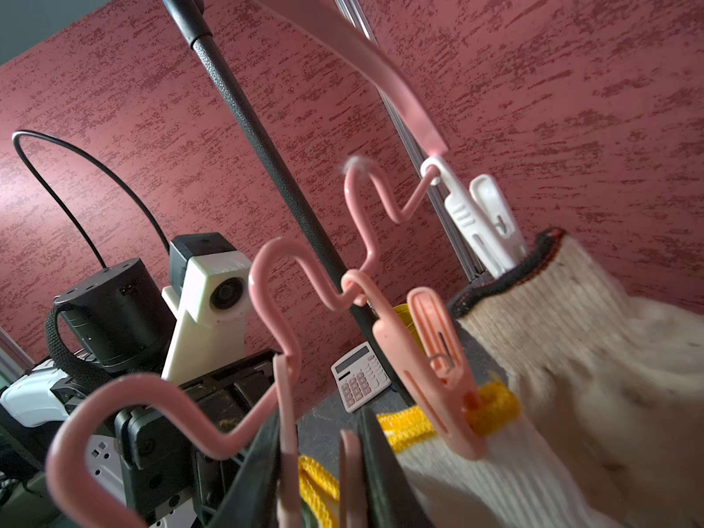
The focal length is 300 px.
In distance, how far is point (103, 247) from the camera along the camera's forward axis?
60.2cm

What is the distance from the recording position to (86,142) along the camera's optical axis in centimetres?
56.1

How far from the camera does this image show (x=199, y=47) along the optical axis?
0.200m

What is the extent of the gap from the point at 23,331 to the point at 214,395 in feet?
2.550

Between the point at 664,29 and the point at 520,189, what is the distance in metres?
0.292

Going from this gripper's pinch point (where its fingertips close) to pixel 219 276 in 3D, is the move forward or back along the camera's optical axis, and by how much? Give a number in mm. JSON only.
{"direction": "forward", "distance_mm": 44}

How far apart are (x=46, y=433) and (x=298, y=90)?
713 mm

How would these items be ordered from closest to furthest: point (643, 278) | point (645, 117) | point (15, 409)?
point (15, 409), point (645, 117), point (643, 278)

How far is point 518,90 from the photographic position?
0.480 metres

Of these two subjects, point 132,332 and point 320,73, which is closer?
point 132,332

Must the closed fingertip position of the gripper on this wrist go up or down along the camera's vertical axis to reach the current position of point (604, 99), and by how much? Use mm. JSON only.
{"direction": "up", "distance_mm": 240}

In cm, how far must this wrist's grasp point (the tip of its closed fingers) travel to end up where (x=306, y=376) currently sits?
75.6

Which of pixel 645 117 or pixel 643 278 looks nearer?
pixel 645 117

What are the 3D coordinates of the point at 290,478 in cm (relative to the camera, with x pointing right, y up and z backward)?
(-1.7, -5.2, -7.7)

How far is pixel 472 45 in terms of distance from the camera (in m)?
0.496

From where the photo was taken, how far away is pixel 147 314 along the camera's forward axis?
0.200 meters

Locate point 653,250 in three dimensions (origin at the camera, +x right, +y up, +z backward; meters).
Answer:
(0.422, 0.019, -0.464)

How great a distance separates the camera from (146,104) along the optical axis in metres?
0.584

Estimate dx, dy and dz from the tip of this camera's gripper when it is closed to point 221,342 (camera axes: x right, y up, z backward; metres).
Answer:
(-0.071, 0.004, -0.078)

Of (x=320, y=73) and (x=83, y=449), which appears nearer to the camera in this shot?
(x=83, y=449)

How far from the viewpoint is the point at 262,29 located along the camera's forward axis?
0.632m

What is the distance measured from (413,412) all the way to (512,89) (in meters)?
0.528

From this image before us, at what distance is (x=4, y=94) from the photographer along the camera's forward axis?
50.6 cm

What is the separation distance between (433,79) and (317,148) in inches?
11.11

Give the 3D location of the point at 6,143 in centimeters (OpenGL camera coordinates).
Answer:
(-69.2, 22.5, -51.9)

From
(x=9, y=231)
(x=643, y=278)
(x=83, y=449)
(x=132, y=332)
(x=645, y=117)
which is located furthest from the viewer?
(x=9, y=231)

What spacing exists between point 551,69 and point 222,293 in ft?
1.655
